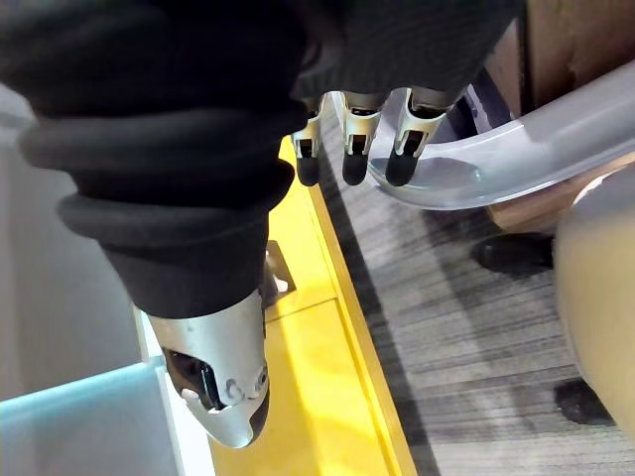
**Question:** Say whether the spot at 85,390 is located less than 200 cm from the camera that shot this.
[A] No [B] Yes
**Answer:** B

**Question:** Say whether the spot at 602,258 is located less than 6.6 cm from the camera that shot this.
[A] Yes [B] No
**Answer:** B

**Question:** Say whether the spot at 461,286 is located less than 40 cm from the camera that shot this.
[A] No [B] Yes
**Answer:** A

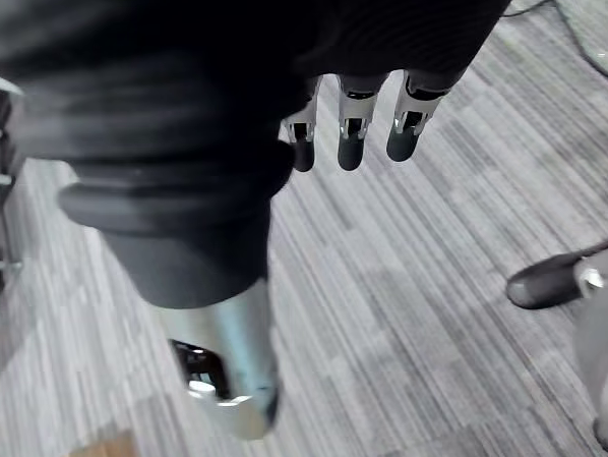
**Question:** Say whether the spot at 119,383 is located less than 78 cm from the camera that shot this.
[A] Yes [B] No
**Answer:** B

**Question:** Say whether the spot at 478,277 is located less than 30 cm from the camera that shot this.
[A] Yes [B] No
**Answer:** B

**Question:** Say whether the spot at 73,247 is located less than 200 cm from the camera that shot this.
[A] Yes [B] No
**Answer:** A

